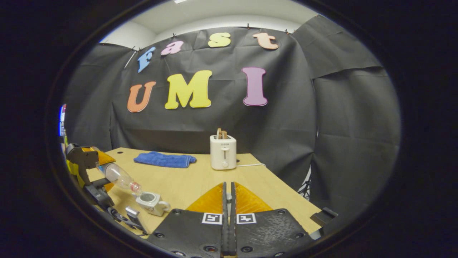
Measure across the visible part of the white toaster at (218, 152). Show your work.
Actual size ≈ 12.0 cm
Edge pixels: (210, 152), (235, 152)
Size in pixels = 235 − 210 = 25 px
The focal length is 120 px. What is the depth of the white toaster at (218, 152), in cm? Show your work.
Depth = focal length × actual size ÷ size in pixels = 120 × 12.0 ÷ 25 = 57.6 cm
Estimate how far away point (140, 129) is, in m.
0.72
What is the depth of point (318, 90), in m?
0.48
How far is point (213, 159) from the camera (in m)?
0.55
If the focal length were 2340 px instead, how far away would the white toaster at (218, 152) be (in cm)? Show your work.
Depth = focal length × actual size ÷ size in pixels = 2340 × 12.0 ÷ 25 = 1123.2 cm
